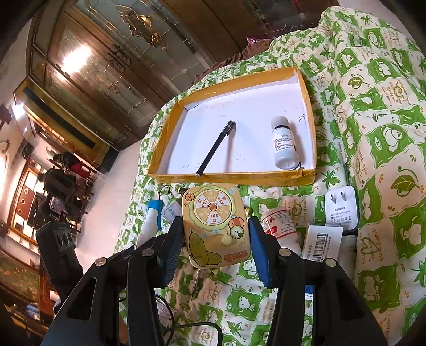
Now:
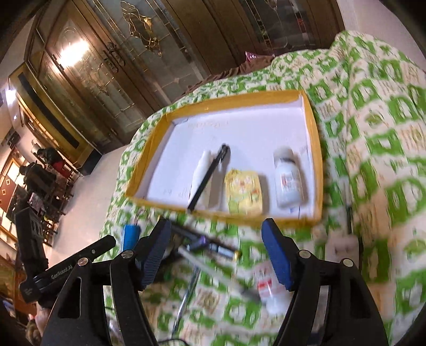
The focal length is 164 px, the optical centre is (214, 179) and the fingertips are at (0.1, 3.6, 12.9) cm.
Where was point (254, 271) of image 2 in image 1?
[263, 220]
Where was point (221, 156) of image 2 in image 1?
[227, 130]
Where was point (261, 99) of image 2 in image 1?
[261, 78]
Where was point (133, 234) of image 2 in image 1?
[157, 207]
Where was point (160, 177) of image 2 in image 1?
[178, 156]
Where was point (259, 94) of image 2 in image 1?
[258, 75]
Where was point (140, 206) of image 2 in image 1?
[162, 184]
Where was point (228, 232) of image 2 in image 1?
[240, 192]
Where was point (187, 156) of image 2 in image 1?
[200, 134]
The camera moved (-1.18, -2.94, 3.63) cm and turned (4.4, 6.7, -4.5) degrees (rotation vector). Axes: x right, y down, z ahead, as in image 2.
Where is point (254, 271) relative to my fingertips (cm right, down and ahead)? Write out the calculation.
In image 1: (263, 220)
Lens distortion: too large to triangulate
Estimated depth ≈ 14.6 cm
Right of the camera ≈ 4.2 cm
Down from the camera ≈ 9.4 cm
Offset = (right, down, depth) - fingertips = (4.2, 9.4, 14.6) - (0.1, 3.6, 12.9) = (4.1, 5.8, 1.7) cm
If I closed now, would that point be between the fingertips? no
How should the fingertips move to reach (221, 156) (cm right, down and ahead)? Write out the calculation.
In image 1: (227, 130)
Lens distortion: too large to triangulate
Estimated depth ≈ 26.3 cm
Right of the camera = (x - centre x) × depth / focal length = (221 - 214) × 26.3 / 164 = 1.1 cm
Down from the camera = (y - centre y) × depth / focal length = (156 - 179) × 26.3 / 164 = -3.7 cm
Offset = (right, down, depth) - fingertips = (1.1, -3.7, 26.3) - (0.1, 3.6, 12.9) = (1.0, -7.3, 13.4) cm
If I closed now, would that point be between the fingertips? no
